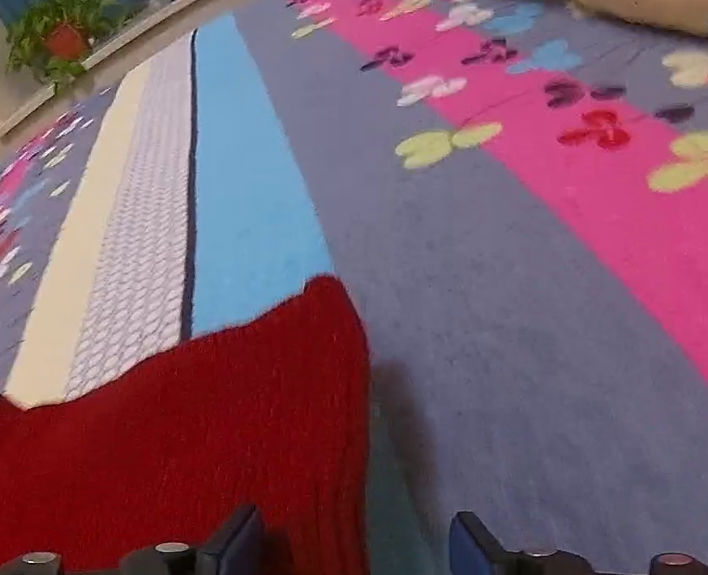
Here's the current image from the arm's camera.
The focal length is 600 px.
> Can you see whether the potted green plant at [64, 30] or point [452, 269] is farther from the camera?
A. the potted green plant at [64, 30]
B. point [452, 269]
A
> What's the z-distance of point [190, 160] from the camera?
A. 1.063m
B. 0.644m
B
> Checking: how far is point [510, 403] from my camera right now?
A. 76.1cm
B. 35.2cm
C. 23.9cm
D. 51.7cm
C
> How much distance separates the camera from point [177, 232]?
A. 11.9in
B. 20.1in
B
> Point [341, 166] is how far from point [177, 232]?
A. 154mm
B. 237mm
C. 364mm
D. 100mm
A
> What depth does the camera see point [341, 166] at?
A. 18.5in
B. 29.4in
A
